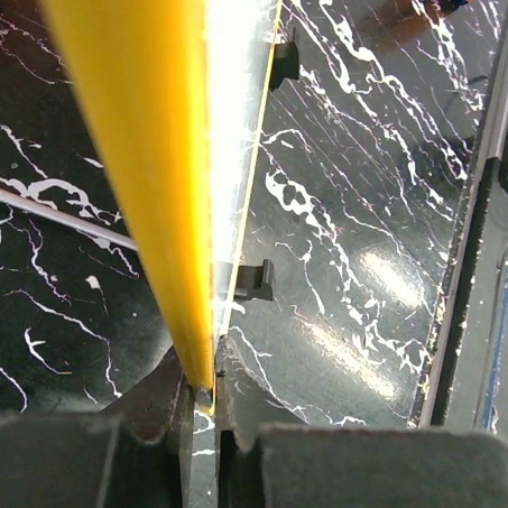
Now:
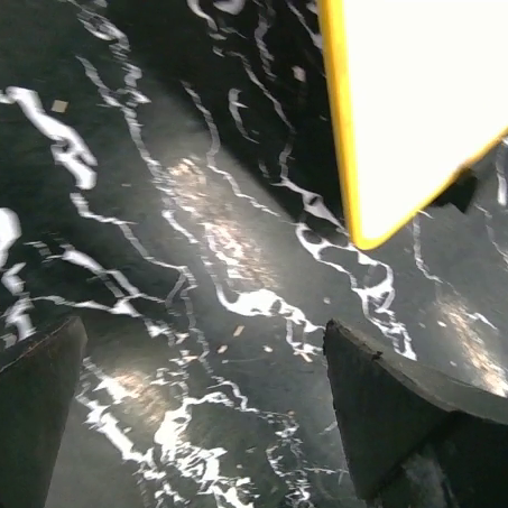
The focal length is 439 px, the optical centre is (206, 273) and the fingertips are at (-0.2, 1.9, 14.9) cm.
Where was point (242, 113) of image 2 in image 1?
[42, 351]
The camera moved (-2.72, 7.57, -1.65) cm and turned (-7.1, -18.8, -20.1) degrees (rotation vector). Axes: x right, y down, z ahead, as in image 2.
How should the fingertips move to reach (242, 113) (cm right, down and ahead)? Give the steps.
Same point in image 1: (42, 351)
Lens distortion: small
Corrected for the turn = (42, 351) rotated by (7.1, 18.8, 20.1) degrees = (185, 261)
Parallax in y = 261 - 113 = 148 px
Pixels from centre = 261 - 273 = -12 px
Depth = (focal length × move down - pixels from centre × move ahead) / parallax = (439 × 7.57 - (-12) × (-1.65)) / 148 = (3323.23 - 19.8) / 148 = 3303.43 / 148 = 22.3 cm
Right of the camera = (x - centre x) × depth / focal length = (242 - 206) × 22.3 / 439 = 1.8 cm
Down from the camera = (y - centre y) × depth / focal length = (113 - 273) × 22.3 / 439 = -8.1 cm
From the fingertips = (right, down, depth) - fingertips = (1.8, -8.1, 22.3) - (-0.2, 1.9, 14.9) = (2.0, -10.0, 7.4) cm
Between the fingers? no
